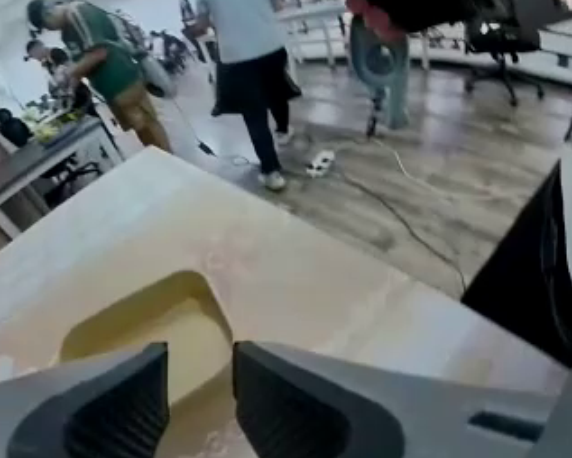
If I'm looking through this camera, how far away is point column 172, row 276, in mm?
about 242 mm

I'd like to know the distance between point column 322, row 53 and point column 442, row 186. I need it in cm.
about 268.2 cm

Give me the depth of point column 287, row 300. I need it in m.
about 0.258 m

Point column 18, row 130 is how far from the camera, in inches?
about 66.6 in

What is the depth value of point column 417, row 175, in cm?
about 146.7 cm

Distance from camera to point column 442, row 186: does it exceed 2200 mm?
no

